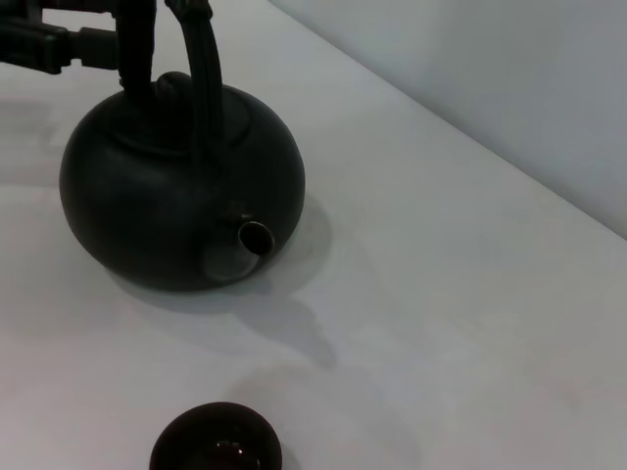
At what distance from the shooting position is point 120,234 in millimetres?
279

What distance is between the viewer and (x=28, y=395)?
0.27m

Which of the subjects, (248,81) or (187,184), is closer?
(187,184)

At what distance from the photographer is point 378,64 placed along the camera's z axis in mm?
521

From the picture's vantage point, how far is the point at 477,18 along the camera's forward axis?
42.1 cm

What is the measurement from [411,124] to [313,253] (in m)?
0.17

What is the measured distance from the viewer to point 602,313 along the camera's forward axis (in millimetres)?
335

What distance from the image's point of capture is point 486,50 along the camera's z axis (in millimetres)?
425

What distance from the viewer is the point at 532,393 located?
29.1cm

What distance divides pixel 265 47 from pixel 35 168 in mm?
241

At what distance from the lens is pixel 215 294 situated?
1.053ft

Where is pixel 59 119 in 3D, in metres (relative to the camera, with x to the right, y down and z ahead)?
(-0.189, -0.084, 0.433)

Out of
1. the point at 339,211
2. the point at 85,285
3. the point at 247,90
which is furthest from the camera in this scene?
the point at 247,90

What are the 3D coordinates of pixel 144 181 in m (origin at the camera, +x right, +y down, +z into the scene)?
(-0.080, -0.025, 0.272)

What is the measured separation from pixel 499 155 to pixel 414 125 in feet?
0.22

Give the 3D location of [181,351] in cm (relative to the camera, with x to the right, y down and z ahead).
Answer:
(-6.8, 5.6, 29.3)

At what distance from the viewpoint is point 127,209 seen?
27.5 cm

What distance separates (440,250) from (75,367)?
21.1 centimetres

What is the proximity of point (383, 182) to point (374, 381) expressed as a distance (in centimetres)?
16.2

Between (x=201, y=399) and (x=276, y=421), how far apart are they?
3.7 centimetres

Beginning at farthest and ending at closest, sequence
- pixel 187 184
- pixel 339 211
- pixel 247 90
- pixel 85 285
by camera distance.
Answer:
pixel 247 90 > pixel 339 211 > pixel 85 285 > pixel 187 184

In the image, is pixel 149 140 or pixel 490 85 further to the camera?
pixel 490 85

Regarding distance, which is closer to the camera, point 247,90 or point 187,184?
point 187,184
